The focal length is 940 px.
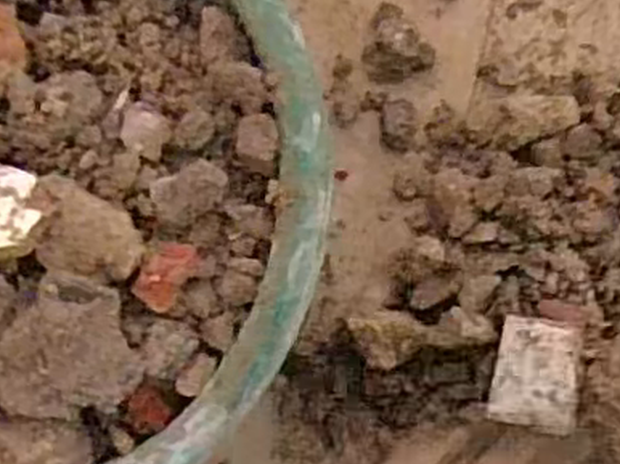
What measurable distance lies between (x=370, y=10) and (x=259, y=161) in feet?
0.710

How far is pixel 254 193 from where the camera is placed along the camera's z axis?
0.352m

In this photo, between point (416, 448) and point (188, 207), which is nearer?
point (188, 207)

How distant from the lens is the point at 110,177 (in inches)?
13.54

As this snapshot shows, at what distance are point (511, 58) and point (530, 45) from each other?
12mm

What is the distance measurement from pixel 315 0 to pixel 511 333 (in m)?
0.219

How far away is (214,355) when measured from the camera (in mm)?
343

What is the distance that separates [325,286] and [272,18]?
19.7 centimetres

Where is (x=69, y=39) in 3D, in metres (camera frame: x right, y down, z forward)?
(-0.087, -0.070, 0.359)

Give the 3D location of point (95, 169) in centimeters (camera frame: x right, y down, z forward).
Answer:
(-7.5, -2.2, 34.3)

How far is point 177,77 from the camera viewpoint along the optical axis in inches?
14.18

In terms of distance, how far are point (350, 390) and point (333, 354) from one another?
0.021 m

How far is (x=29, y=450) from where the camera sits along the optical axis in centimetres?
34.2

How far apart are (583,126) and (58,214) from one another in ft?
0.870

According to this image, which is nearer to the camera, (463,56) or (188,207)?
(188,207)

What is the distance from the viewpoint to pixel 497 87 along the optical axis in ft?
1.661

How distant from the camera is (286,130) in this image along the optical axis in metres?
0.342

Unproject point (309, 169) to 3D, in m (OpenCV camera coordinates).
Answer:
(0.000, -0.022, 0.337)

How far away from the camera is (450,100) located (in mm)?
510

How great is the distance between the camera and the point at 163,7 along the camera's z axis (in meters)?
0.376
